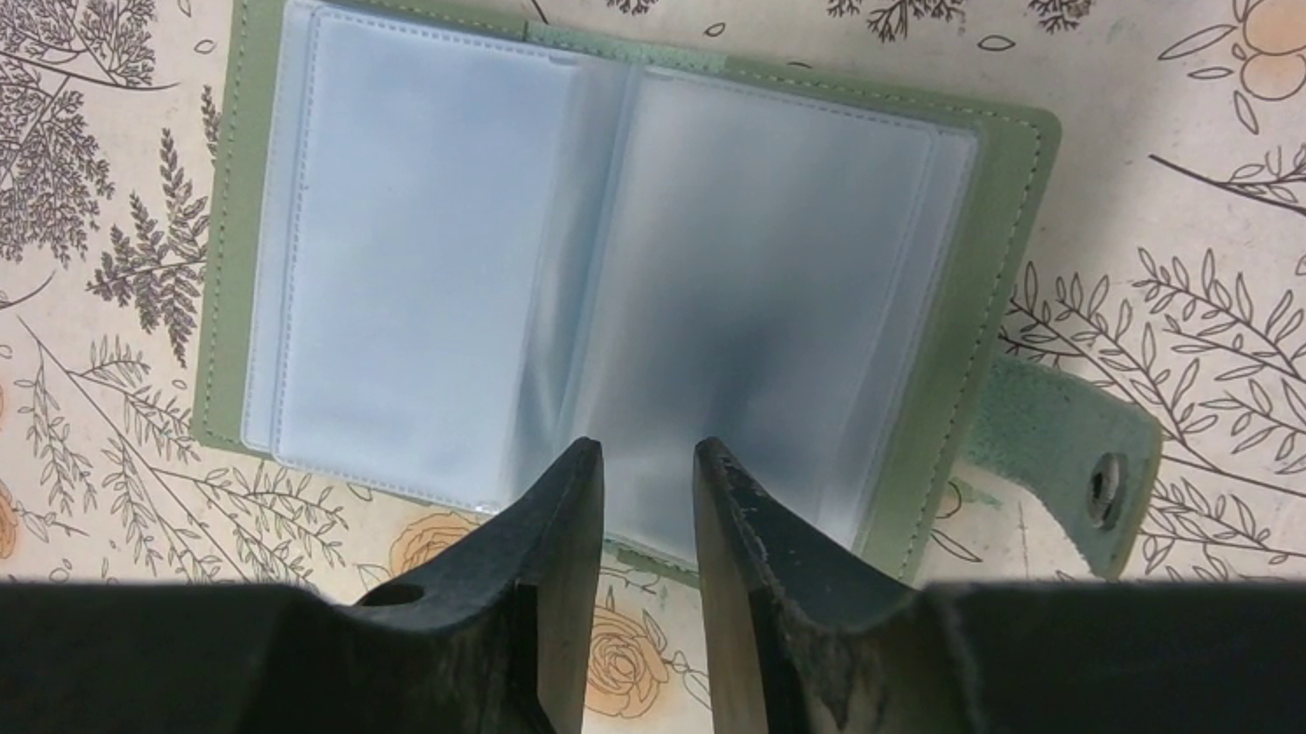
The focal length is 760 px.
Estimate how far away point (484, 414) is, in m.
0.160
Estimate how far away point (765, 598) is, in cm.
7.1
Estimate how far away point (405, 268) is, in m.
0.160
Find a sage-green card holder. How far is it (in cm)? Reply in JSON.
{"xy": [569, 235], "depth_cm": 15.0}
